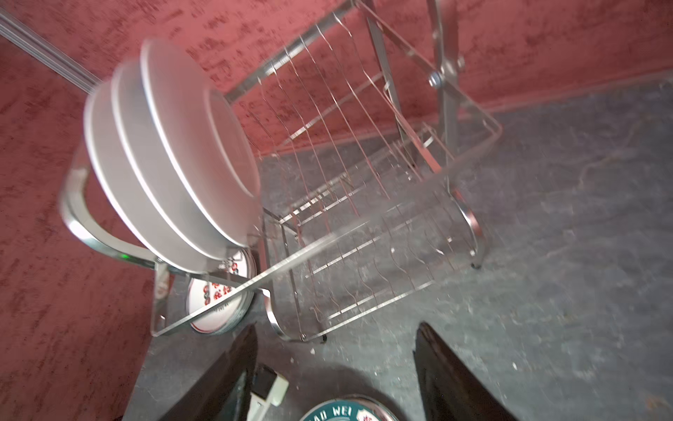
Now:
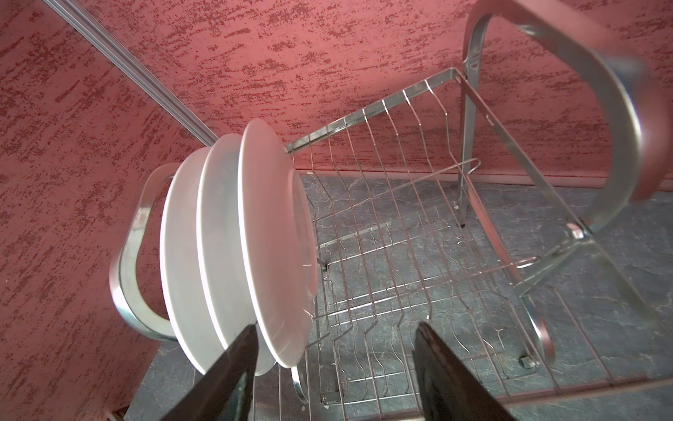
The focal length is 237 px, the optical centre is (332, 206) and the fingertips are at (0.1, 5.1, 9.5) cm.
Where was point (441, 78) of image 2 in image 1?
[345, 7]
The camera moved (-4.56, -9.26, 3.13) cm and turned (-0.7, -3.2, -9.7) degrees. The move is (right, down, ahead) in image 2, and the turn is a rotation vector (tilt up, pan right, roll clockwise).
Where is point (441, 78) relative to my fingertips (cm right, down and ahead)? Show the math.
Match in image 1: (345, 7)
Lens distortion: small, but non-square pixels can throw off triangulation
Depth by eye: about 24.5 cm
Right of the camera: about 11.4 cm
Down from the camera: about -12.4 cm
From the fingertips = (right, down, depth) - fingertips = (11.4, -12.4, 24.5) - (0.1, 5.1, 9.5) = (11.3, -17.5, 15.0) cm
Would closing now pinch that exact spot? no
